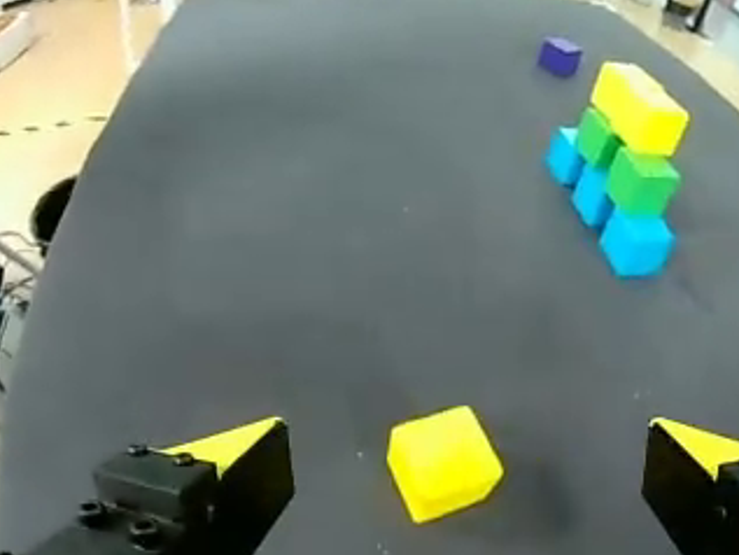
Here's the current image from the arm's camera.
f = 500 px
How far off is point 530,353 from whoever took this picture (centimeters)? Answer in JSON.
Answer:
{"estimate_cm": 22.1}
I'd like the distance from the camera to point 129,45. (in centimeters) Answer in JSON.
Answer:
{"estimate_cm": 197.8}
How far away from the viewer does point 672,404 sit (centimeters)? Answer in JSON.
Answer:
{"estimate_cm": 19.9}
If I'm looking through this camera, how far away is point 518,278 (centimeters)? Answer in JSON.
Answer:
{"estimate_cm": 25.4}
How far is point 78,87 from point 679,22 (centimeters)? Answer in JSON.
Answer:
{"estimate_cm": 453.9}
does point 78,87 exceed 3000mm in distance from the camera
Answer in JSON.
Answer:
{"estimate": false}
